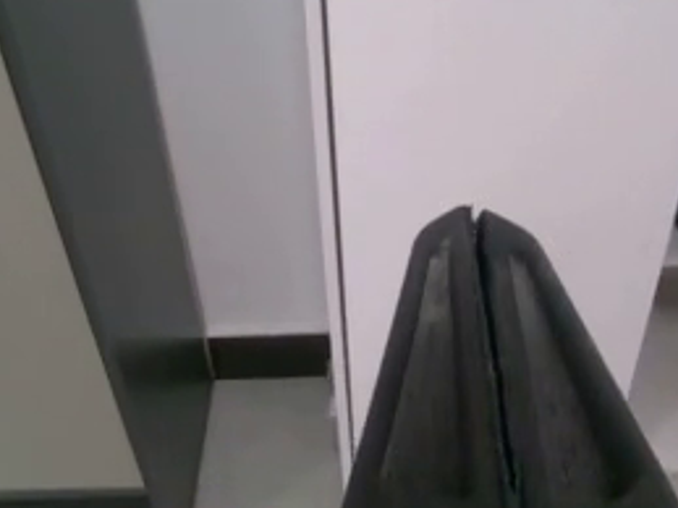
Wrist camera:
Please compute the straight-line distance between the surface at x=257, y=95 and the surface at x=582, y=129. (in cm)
About 39.2 centimetres
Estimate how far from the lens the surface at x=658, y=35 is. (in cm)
About 59.4 centimetres
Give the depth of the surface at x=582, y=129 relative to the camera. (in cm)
About 65.2 centimetres
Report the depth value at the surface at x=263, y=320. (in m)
About 1.120 metres
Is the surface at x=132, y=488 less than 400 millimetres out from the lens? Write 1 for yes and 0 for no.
0
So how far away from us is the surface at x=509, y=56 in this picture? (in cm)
About 61.1 centimetres
